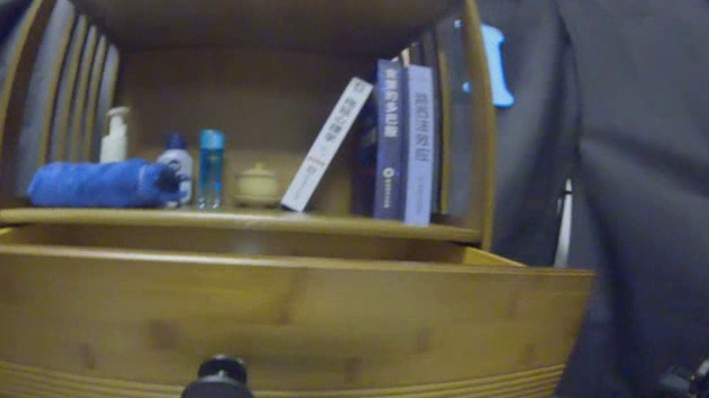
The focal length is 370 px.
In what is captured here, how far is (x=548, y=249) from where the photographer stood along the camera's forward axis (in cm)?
102.0

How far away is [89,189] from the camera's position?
331 millimetres

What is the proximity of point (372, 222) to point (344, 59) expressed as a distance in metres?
0.496

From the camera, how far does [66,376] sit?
13.5 centimetres

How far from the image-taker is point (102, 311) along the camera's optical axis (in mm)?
142

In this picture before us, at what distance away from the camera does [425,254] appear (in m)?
0.422

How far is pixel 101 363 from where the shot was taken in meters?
0.141

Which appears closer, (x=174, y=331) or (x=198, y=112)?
(x=174, y=331)

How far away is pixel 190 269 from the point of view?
155 mm

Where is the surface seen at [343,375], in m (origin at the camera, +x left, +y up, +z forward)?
(0.003, -0.107, 0.179)

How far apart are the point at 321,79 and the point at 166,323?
2.165ft

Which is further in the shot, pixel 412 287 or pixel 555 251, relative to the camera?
pixel 555 251

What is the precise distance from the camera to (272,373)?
0.549ft

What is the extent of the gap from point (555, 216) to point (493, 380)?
3.149ft

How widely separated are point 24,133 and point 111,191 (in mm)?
499

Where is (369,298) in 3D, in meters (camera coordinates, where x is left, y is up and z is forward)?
(-0.008, -0.056, 0.180)

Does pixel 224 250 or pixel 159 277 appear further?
pixel 224 250

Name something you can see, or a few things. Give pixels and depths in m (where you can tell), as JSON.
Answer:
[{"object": "countertop", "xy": [225, 218], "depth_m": 0.331}, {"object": "white pump bottle", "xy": [114, 136], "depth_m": 0.507}, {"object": "dark round knob", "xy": [215, 391]}, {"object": "rolled blue towel", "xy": [99, 184], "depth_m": 0.335}, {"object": "small lidded pot", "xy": [257, 184], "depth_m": 0.570}]
